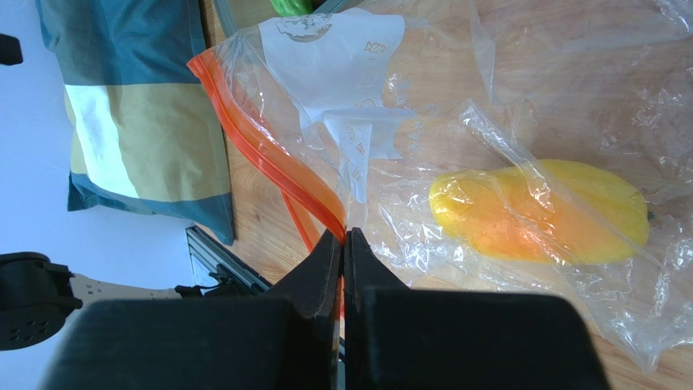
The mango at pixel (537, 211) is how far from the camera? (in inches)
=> 8.8 inches
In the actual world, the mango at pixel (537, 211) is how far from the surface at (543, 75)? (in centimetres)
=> 8.7 centimetres
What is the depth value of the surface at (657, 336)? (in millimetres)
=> 208 millimetres
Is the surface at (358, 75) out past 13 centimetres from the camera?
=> yes
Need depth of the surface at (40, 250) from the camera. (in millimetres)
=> 715 millimetres
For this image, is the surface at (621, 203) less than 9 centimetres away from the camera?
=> no
